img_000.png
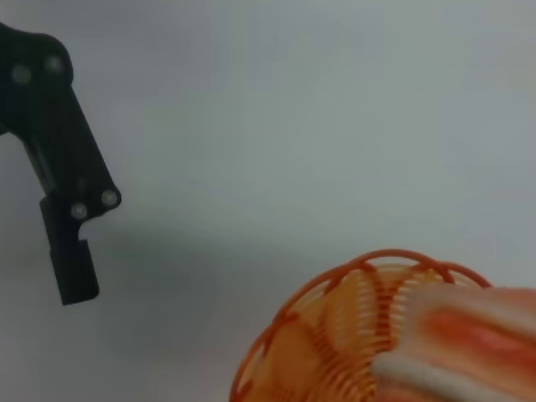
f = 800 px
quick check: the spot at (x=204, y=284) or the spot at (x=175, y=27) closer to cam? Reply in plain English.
The spot at (x=204, y=284) is nearer the lens.
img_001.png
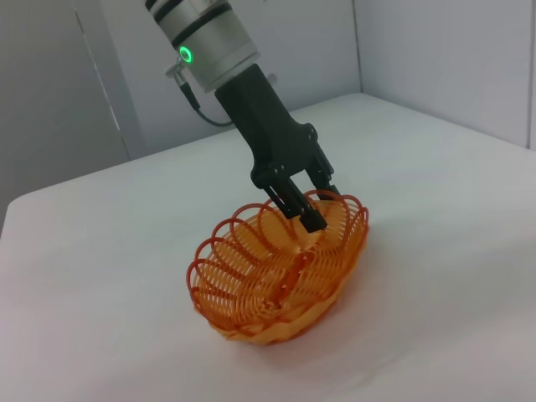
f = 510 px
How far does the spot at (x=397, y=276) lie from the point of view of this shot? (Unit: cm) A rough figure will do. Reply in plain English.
Somewhere near 41 centimetres.
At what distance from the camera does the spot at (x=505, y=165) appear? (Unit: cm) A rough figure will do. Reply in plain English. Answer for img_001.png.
The camera is 55 centimetres from the spot at (x=505, y=165).
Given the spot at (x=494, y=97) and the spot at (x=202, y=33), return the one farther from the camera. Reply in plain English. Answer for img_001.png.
The spot at (x=494, y=97) is further away.
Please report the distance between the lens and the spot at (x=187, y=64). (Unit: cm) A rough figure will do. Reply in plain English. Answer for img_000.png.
It's 39 centimetres away.
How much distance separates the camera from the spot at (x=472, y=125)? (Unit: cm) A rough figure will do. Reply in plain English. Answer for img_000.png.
40 centimetres, roughly.
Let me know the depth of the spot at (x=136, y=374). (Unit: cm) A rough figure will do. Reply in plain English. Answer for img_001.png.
Looks like 38 centimetres.
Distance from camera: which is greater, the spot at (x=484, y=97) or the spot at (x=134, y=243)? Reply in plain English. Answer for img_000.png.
I think the spot at (x=484, y=97).
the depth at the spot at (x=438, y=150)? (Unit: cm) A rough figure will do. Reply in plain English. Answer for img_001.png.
I'd estimate 62 centimetres.
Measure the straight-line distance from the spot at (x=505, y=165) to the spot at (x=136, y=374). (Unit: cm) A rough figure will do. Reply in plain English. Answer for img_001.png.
Estimated: 42 centimetres.
